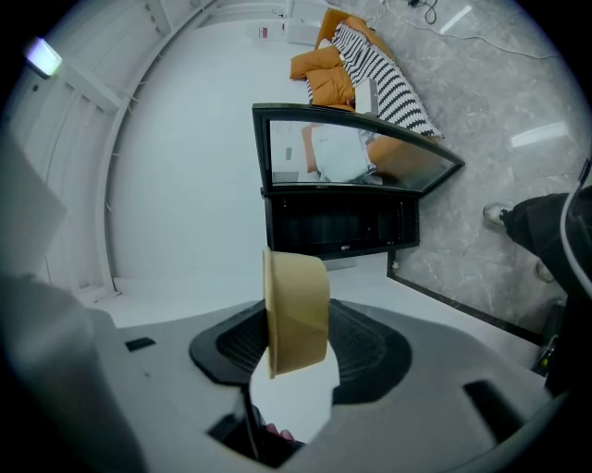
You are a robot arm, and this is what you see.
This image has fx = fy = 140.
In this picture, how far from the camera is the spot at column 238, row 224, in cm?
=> Roughly 97 cm from the viewpoint.
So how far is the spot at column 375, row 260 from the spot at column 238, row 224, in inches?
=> Somewhere around 45 in.
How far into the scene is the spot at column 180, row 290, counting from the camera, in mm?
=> It's 899 mm away.
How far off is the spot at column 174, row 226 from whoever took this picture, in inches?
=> Looks like 35 in.
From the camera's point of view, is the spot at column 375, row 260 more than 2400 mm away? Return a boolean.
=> false
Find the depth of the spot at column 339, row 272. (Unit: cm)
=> 106 cm from the camera.
